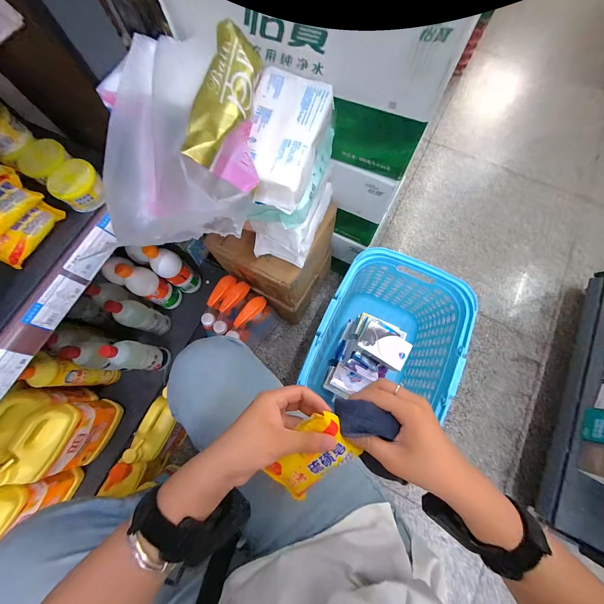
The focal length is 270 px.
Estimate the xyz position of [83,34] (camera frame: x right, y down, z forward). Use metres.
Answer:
(-0.258, -0.315, 0.314)

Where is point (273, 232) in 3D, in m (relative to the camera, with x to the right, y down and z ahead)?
(-0.050, -0.122, 0.465)

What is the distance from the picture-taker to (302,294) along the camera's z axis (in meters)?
0.708

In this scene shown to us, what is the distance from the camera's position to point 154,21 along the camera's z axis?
38.3 centimetres

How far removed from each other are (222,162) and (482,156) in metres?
1.267

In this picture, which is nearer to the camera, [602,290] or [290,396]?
[290,396]

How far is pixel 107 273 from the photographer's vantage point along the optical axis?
62.3cm

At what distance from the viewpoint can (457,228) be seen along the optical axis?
38.68 inches

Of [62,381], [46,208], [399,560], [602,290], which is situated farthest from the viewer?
[602,290]

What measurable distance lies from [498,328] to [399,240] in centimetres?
44.1

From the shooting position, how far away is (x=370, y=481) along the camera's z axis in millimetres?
425

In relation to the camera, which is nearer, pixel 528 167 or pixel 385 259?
pixel 385 259

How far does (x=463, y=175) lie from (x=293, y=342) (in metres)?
0.956

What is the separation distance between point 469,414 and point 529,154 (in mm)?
1117

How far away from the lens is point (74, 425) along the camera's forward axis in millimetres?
569

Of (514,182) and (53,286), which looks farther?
(514,182)

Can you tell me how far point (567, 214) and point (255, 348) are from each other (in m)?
1.300

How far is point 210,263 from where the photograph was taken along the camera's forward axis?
817 mm

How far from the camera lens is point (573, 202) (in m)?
1.057

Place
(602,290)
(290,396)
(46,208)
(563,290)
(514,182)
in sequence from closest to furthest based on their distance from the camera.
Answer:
(290,396) → (46,208) → (602,290) → (563,290) → (514,182)

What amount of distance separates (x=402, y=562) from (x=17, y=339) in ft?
2.001

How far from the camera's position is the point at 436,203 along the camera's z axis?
1.012 metres

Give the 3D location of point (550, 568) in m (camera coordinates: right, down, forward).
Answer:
(0.245, 0.262, 0.262)
